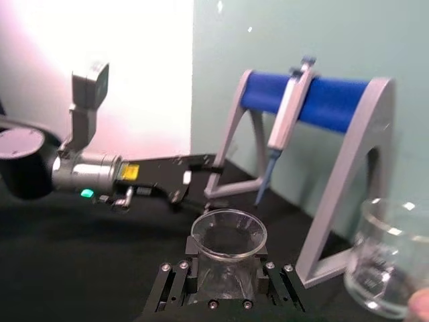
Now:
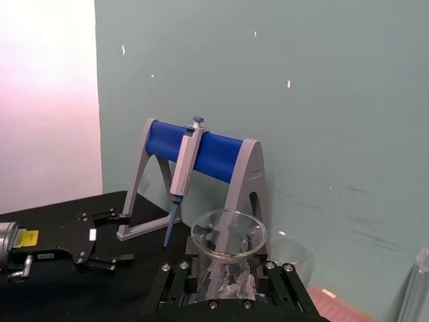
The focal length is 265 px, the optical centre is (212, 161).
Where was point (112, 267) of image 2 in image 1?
[205, 212]
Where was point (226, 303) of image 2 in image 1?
on the gripper
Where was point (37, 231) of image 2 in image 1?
[137, 167]
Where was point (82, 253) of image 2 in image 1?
[176, 193]
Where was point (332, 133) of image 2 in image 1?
out of view
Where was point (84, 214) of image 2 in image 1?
[178, 158]
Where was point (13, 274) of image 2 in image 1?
[116, 203]
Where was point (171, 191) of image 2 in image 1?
[270, 143]
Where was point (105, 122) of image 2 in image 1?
[197, 86]
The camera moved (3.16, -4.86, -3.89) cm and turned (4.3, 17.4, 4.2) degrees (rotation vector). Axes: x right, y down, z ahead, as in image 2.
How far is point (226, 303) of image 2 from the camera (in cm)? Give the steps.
Match in image 1: it moves with the camera, so can't triangulate
Depth: about 10.1 cm
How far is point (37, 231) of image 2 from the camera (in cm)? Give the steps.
Match in image 1: (137, 167)
Lens distortion: small
With the camera's turn undone = (137, 167) rotated by (-4.3, -17.4, -4.2) degrees = (39, 199)
Parallax in y = 199 - 231 = -32 px
Pixels from centre = 199 - 161 = 38 px
Depth = (focal length * move down - pixels from centre * move ahead) / parallax = (265 * (-4.86) - 38 * (-3.89)) / (-32) = (-1287.9 - (-147.82)) / (-32) = -1140.08 / (-32) = 35.6 cm
